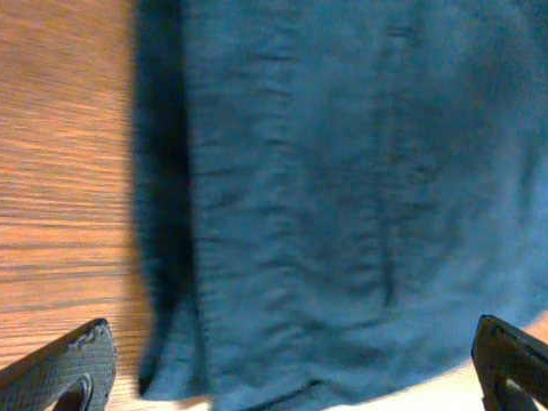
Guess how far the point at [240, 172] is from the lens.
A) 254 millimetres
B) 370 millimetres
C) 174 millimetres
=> C) 174 millimetres
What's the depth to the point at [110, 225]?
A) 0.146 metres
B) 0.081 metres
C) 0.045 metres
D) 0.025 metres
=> A) 0.146 metres
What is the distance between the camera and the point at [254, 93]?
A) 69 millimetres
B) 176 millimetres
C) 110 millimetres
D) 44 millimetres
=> B) 176 millimetres
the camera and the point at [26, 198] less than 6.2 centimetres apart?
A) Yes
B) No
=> B) No
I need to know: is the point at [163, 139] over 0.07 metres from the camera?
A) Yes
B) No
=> A) Yes
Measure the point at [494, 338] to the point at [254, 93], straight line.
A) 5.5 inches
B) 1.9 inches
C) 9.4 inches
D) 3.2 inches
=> A) 5.5 inches
